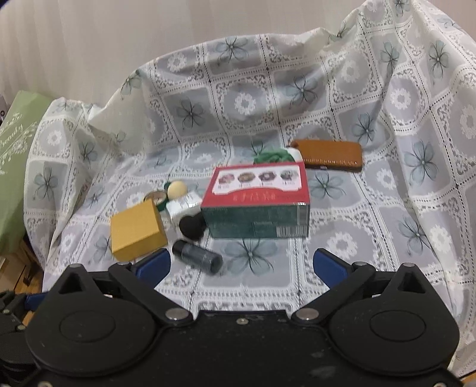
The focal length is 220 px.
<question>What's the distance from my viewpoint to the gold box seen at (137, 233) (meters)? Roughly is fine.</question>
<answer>0.29 m</answer>
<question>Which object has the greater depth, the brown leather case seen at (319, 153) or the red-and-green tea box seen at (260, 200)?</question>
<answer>the brown leather case</answer>
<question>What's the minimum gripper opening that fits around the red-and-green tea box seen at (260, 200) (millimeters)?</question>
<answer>133 mm</answer>
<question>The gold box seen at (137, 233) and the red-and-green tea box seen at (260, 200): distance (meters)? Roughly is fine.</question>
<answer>0.18 m</answer>
